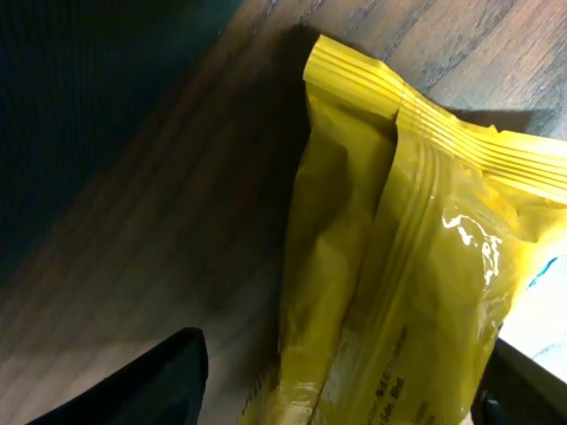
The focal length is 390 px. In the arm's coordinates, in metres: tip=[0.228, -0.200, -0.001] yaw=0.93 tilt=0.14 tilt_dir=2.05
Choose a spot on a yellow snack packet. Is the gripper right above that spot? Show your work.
Yellow snack packet: at (429, 231)
Spot straight below the gripper: (331, 348)
Offset right in the picture ~ 0.016 m
Offset up in the picture ~ 0.039 m
Picture right, in the arm's axes = (cos(yaw), sin(yaw)) = (cos(0.93), sin(0.93)) = (0.598, 0.802)
Picture up, in the arm's axes = (-sin(yaw), cos(yaw)) = (-0.802, 0.598)
Move = offset right * picture right + offset up * picture up = 0.016 * (0.598, 0.802) + 0.039 * (-0.802, 0.598) = (-0.022, 0.036) m
New position = tip + move = (0.228, -0.200) + (-0.022, 0.036) = (0.206, -0.164) m
Distance to move = sqrt((-0.022)**2 + 0.036**2) = 0.042 m
Lined up (within 0.02 m)? 0.042 >= 0.02, so no
